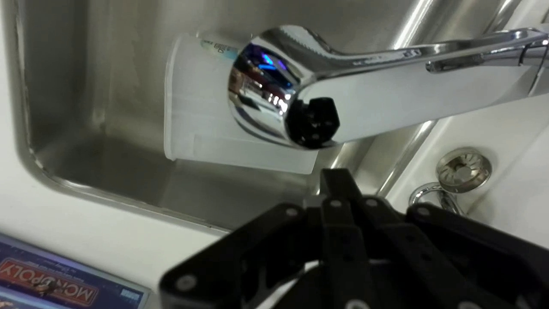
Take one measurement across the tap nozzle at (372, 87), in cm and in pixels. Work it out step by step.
Real size ≈ 14.5 cm
Endpoints: (228, 86), (506, 89)
Size in pixels = √((506 − 228)² + (89 − 86)²) = 278 px
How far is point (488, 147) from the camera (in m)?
0.344
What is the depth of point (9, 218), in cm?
41.6
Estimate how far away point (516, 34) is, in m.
0.163
